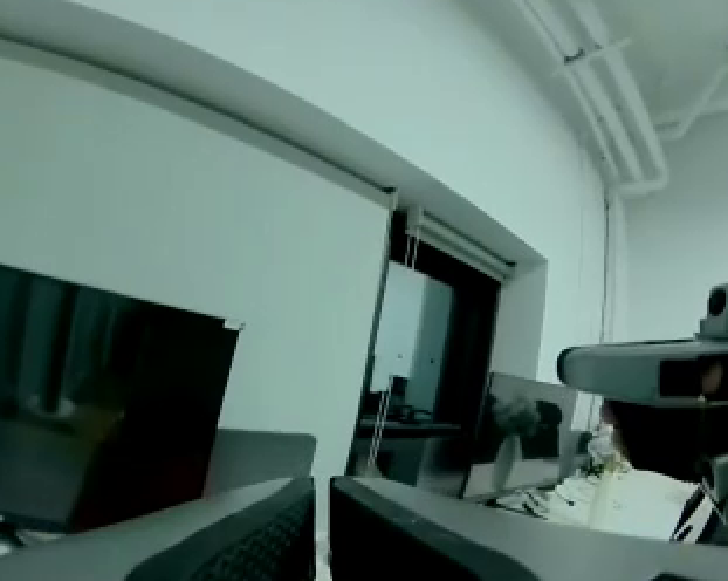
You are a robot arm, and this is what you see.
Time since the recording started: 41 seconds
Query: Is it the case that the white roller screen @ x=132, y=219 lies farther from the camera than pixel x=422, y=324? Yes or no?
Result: No.
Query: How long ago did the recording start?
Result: 41 seconds ago
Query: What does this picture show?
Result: It shows a tilted view of an indoor room with a dark screen on the left, window blinds, and gripper jaws along the bottom edge.
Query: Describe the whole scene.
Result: The view is tilted and looks up at a pale wall with a lowered blind and a dark window opening beside it. A dark screen stands on the left, and pipes run along the ceiling at the upper right. Two gripper jaws reach in from the bottom, and a grey and black device juts in from the right.
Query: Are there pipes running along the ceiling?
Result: Yes, there are.
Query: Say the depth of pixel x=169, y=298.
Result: About 75 centimeters.
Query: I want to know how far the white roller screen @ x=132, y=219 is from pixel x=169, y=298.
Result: About 21 centimeters.
